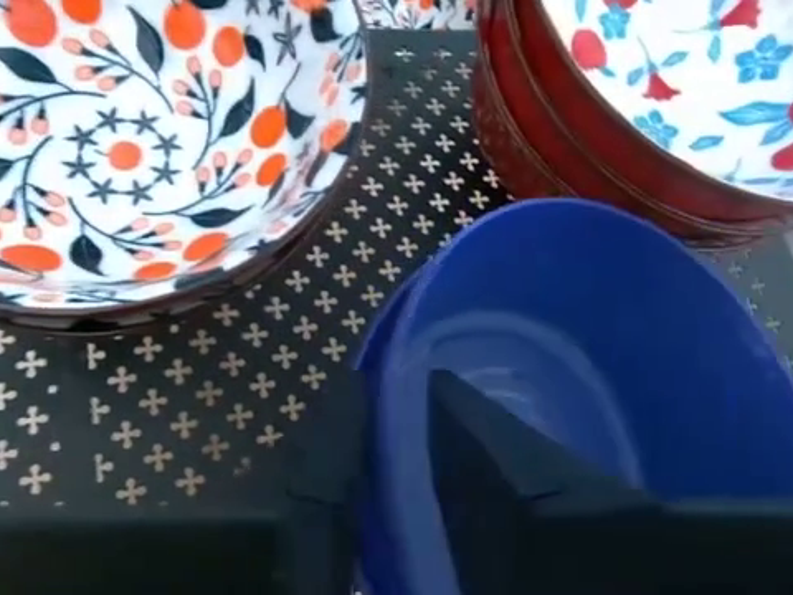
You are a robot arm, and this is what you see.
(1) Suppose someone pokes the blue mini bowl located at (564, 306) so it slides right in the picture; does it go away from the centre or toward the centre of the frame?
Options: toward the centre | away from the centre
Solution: away from the centre
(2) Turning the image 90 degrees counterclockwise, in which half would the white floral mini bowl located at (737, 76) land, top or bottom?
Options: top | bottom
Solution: top
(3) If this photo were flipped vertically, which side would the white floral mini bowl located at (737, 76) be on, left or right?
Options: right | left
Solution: right
